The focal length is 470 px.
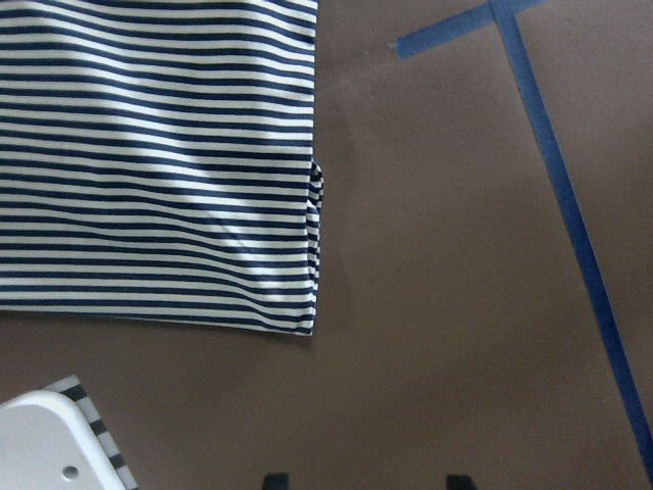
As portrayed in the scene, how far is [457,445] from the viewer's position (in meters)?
0.258

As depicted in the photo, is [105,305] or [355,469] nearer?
[105,305]

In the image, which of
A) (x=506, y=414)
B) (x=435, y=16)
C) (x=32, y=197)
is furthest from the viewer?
(x=506, y=414)

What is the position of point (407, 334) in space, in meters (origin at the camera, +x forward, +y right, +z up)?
(0.248, 0.042, -0.048)

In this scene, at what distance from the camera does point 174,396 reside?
0.773ft

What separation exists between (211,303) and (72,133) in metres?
0.099

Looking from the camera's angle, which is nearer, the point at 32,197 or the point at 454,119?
the point at 32,197

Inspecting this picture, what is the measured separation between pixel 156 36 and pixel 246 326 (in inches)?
5.59

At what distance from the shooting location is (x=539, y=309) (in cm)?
25.7

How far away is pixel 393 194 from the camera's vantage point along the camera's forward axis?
241mm

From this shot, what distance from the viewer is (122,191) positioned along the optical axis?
8.45 inches

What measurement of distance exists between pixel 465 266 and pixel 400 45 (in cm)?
11.8

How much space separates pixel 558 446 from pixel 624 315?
82mm

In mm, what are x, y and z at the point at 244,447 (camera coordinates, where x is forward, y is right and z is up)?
(243, -43, -105)

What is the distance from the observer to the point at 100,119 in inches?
8.27

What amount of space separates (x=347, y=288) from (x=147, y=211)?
10.3 centimetres

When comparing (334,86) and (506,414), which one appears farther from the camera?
(506,414)

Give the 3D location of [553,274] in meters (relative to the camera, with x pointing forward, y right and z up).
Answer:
(0.256, 0.122, -0.017)

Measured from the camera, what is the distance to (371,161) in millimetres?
238

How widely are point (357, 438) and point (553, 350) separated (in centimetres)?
11.8

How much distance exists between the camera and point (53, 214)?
0.704 feet

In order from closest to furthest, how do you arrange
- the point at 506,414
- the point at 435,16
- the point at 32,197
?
the point at 32,197, the point at 435,16, the point at 506,414

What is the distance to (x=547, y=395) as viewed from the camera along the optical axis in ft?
0.860
